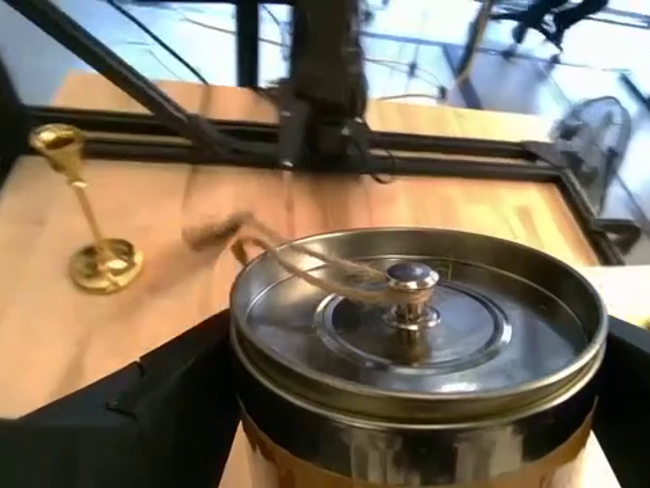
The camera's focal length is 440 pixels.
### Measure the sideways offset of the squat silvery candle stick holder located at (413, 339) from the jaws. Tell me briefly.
About 0.3cm to the left, I think.

